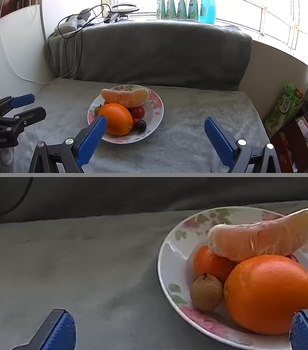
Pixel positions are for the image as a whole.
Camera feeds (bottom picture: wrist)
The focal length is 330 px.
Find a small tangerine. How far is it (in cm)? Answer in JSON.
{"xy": [209, 262], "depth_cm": 27.7}
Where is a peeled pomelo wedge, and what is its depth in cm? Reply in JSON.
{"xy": [265, 233], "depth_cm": 27.8}
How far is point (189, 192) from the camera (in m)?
0.416
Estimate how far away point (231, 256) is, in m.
0.265
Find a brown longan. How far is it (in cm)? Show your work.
Position in the image: (206, 292)
Edge pixels: (206, 274), (206, 312)
Apparent size = 312 − 274 = 38 px
Real size ≈ 3.0 cm
Depth = focal length × real size ÷ apparent size = 330 × 3.0 ÷ 38 = 26.1 cm
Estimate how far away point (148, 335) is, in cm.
25.8
